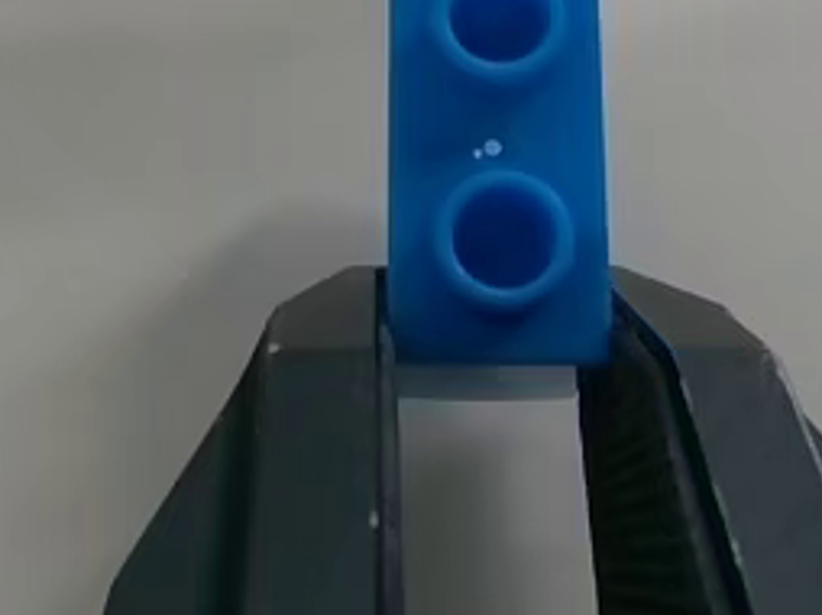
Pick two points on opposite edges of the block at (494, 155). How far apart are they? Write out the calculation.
Real size ≈ 1.5 cm
Edge pixels: (389, 155), (603, 155)
Size in pixels = 603 − 389 = 214 px
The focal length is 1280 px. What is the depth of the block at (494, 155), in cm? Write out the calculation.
Distance from the camera = focal length × real size ÷ size in pixels = 1280 × 1.5 ÷ 214 = 9.0 cm
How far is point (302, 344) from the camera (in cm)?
8.2
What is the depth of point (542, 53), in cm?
8.7
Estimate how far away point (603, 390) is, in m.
0.090
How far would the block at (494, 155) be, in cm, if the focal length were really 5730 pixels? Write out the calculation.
Distance from the camera = focal length × real size ÷ size in pixels = 5730 × 1.5 ÷ 214 = 40.2 cm
